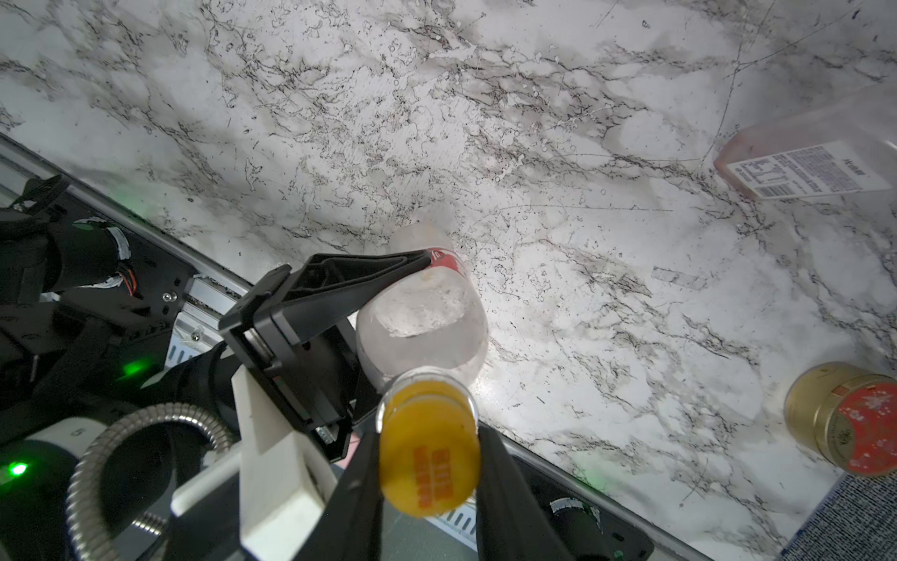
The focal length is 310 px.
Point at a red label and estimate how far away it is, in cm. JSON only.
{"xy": [437, 258], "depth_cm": 17.4}
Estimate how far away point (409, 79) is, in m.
0.32
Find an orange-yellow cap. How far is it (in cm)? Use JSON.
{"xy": [428, 435], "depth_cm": 7.9}
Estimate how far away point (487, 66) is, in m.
0.31
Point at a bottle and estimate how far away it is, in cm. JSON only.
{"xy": [792, 170], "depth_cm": 25.9}
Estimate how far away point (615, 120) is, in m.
0.32
